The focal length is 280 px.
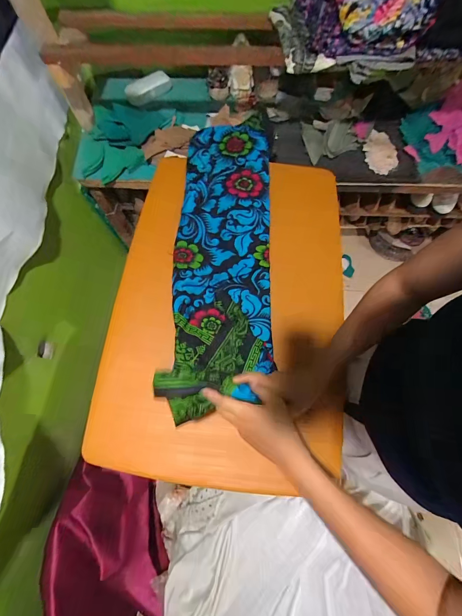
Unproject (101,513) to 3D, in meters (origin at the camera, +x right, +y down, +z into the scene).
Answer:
(-0.402, 0.636, 0.864)

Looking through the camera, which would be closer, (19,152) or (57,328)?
(19,152)

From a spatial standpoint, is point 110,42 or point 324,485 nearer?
point 324,485

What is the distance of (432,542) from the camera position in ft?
1.92

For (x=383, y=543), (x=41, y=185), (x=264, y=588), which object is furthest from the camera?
(x=41, y=185)

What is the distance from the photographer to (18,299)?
872 mm

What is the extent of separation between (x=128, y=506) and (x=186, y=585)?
1.250ft

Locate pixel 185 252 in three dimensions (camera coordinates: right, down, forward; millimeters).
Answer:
(-100, -123, 616)

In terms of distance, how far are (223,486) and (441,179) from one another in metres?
1.04

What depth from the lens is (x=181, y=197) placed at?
719mm

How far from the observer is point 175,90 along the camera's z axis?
3.160ft

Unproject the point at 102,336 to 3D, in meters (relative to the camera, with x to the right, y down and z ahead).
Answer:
(-0.504, 0.114, 1.100)

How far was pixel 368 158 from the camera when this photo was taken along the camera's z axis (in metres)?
0.86

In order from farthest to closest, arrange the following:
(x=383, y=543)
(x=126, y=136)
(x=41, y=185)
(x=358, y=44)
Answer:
(x=126, y=136), (x=41, y=185), (x=358, y=44), (x=383, y=543)

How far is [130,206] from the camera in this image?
3.631 ft

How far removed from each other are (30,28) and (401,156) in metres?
1.06

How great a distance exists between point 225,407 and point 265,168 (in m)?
0.57

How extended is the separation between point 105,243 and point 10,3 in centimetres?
65.2

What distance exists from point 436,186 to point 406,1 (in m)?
0.50

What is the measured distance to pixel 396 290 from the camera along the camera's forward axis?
387 mm

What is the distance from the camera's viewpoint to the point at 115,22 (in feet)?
2.36

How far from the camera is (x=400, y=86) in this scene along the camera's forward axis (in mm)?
929

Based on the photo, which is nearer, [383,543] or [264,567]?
[383,543]
